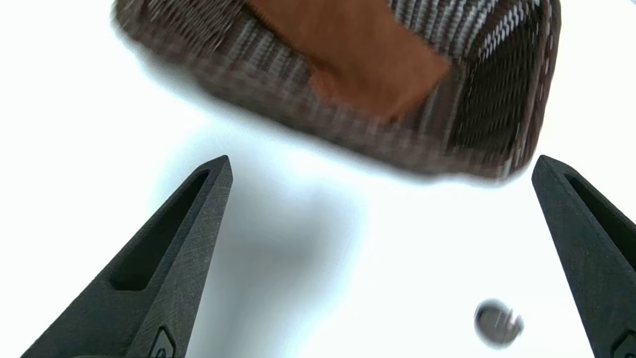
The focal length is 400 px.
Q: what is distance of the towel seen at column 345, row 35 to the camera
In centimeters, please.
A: ~34.9 cm
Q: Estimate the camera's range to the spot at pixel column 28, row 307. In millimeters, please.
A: ~298 mm
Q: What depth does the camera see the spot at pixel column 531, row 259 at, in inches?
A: ~13.5 in
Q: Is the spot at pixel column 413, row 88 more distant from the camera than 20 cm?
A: yes
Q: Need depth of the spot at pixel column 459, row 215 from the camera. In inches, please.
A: ~14.0 in
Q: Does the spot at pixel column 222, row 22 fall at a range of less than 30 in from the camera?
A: yes
